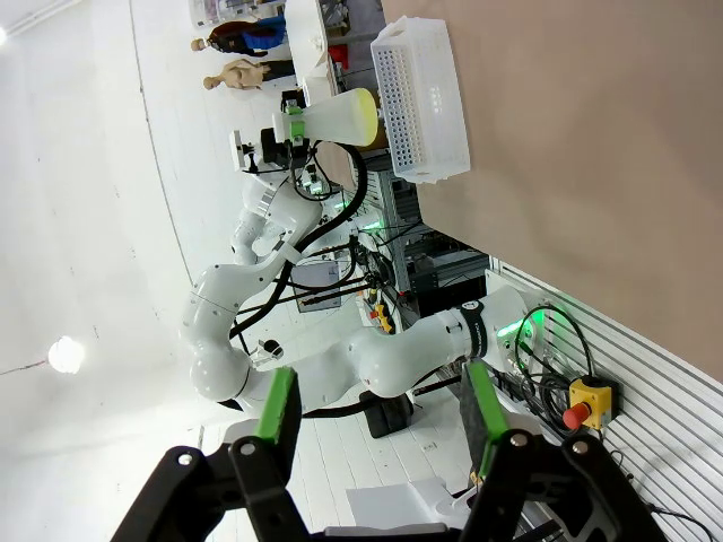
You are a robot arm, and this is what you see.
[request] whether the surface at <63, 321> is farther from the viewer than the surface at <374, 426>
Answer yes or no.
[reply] Yes
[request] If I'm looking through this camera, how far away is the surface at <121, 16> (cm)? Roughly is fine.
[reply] 323 cm
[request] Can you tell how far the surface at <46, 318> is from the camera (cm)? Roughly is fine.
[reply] 379 cm
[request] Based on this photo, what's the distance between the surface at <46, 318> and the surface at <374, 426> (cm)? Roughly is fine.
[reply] 394 cm
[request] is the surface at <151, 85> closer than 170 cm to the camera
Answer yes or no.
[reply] No
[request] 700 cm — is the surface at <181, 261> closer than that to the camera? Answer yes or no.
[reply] Yes
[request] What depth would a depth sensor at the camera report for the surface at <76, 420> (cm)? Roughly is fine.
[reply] 356 cm
